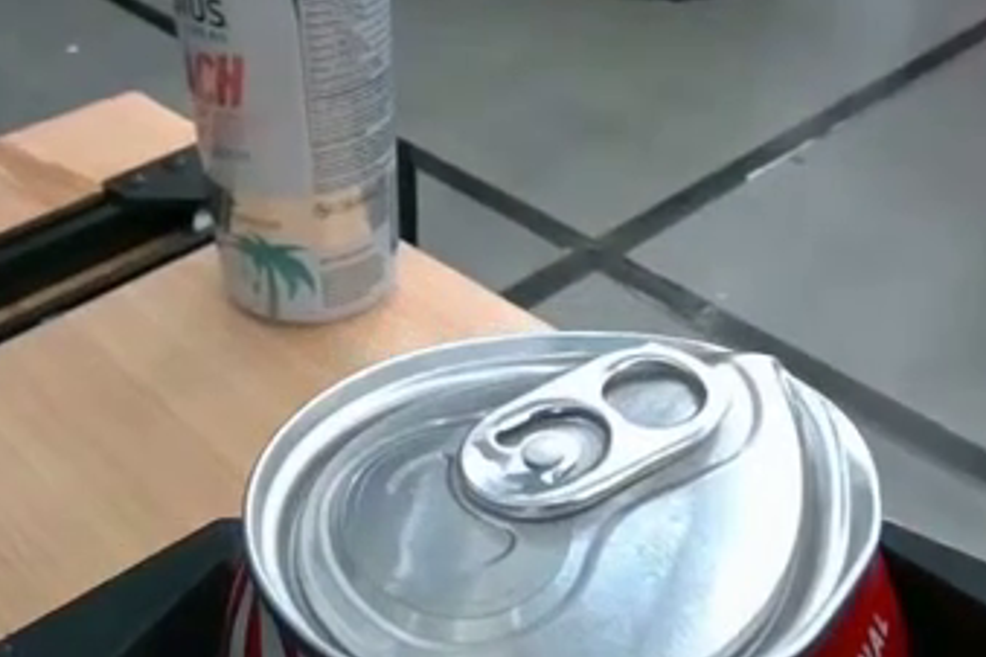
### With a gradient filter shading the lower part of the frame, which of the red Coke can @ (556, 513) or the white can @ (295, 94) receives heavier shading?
The red Coke can

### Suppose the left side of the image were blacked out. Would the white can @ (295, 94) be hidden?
Yes

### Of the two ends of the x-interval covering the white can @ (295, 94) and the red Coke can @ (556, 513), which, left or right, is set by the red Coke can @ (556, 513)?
Right

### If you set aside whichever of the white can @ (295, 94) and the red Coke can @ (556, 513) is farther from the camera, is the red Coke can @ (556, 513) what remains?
Yes

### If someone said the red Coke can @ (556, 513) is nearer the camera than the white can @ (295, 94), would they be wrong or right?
Right

